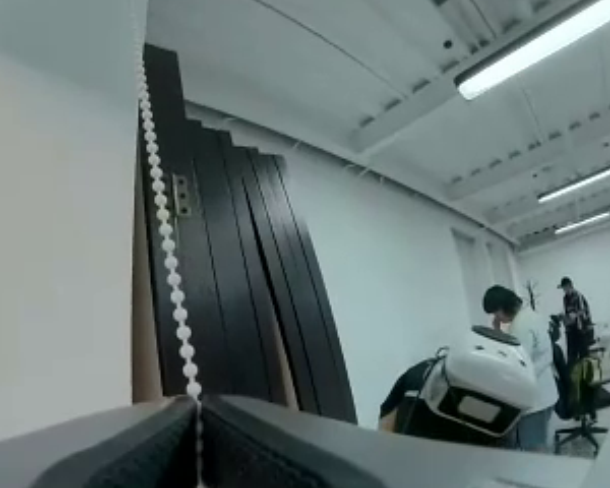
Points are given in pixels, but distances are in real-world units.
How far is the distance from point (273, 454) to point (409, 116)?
2259 mm

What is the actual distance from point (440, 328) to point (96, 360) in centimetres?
296.2

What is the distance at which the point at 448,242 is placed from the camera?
3435 mm

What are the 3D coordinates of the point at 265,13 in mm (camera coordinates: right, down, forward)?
(-108, -1078, 1265)

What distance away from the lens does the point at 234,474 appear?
0.081 metres

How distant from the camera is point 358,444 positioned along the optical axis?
0.077 meters

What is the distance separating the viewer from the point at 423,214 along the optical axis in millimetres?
3176

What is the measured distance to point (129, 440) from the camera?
0.061 m

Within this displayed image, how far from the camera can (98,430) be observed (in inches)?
2.45

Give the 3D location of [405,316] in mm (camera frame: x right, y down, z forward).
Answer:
(760, 522, 2357)

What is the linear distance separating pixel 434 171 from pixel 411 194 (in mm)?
337

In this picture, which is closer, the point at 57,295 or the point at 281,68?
the point at 57,295

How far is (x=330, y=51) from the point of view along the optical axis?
157.2 cm

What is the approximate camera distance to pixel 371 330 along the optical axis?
6.586 feet

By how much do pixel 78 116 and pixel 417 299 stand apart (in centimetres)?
266.5

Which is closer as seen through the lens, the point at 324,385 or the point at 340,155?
the point at 324,385

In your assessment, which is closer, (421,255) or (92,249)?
(92,249)
